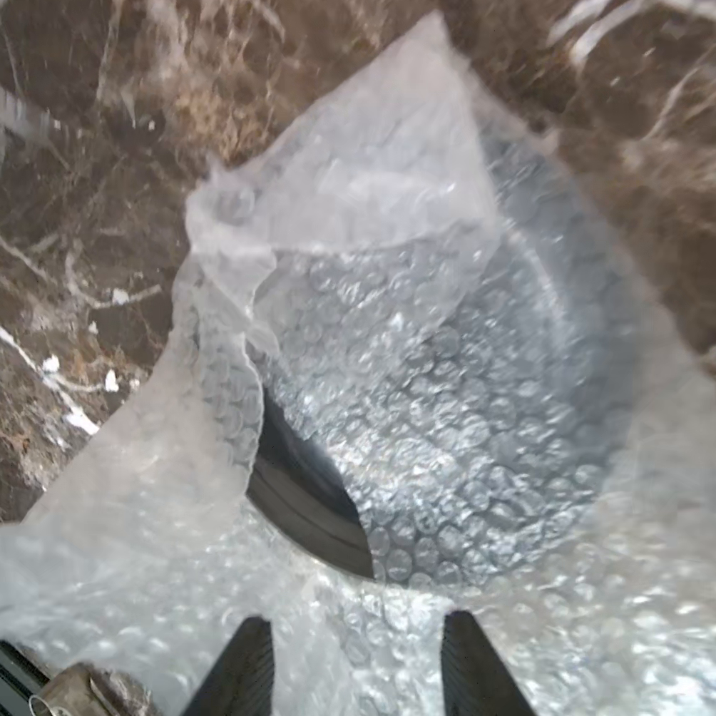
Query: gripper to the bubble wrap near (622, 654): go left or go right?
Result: right
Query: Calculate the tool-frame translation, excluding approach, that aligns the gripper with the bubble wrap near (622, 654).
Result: 8.9 centimeters right; 6.6 centimeters down
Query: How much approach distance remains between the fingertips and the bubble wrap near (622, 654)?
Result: around 4.3 centimeters
